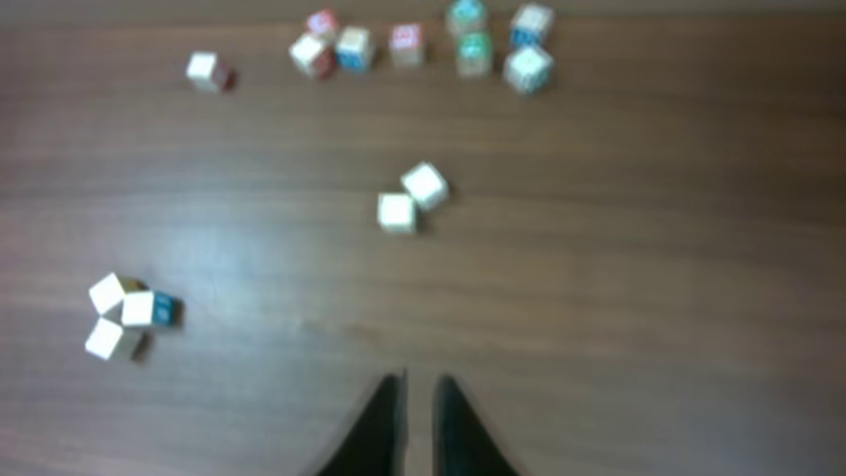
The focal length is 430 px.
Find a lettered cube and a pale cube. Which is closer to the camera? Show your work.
Lettered cube: pixel (533, 19), depth ≈ 47.5 cm
Pale cube: pixel (113, 343), depth ≈ 40.9 cm
Comparison: 40.9 < 47.5
Closer to the camera: pale cube
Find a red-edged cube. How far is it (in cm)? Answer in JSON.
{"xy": [321, 24], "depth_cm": 50.2}
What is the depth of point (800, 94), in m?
0.449
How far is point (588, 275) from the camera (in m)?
0.415
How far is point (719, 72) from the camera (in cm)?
46.6
